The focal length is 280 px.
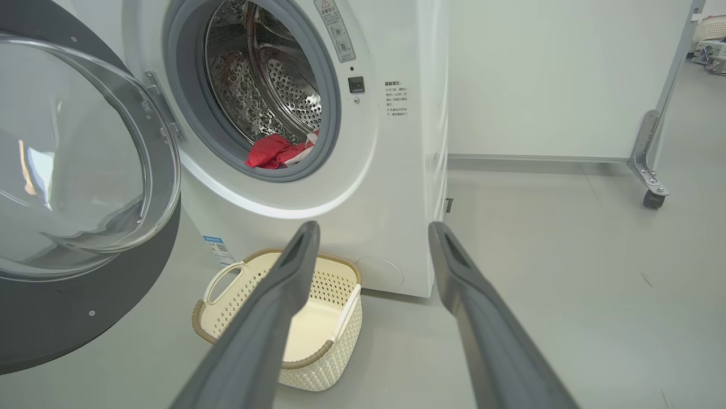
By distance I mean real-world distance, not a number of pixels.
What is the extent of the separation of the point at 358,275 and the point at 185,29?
0.448m

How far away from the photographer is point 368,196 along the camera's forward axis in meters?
0.431

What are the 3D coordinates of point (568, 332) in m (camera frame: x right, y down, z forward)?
(0.356, 0.224, 0.474)

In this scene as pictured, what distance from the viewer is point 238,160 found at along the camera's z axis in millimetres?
493

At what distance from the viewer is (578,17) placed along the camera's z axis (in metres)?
0.619

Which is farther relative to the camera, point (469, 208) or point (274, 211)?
point (469, 208)

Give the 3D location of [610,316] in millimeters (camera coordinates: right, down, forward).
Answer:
(444, 204, 486)

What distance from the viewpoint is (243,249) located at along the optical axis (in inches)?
24.42

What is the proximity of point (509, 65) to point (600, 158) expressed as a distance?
1.292 feet

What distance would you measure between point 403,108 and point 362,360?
16.20 inches

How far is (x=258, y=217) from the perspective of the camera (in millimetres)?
536

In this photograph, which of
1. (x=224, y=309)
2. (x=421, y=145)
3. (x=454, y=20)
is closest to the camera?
(x=421, y=145)

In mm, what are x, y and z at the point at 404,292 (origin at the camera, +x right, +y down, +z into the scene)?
(82, 175, 547)

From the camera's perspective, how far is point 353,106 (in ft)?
1.212

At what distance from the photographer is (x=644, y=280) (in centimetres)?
53.2

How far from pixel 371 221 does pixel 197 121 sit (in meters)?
0.336

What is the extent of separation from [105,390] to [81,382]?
0.225 ft

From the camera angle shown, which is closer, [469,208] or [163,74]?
[163,74]

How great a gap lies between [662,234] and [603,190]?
18.6 centimetres

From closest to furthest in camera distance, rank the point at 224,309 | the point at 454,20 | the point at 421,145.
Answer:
the point at 421,145, the point at 224,309, the point at 454,20

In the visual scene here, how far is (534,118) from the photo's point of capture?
0.790 m

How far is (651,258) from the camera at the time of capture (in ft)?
1.866

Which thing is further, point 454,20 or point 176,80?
point 454,20
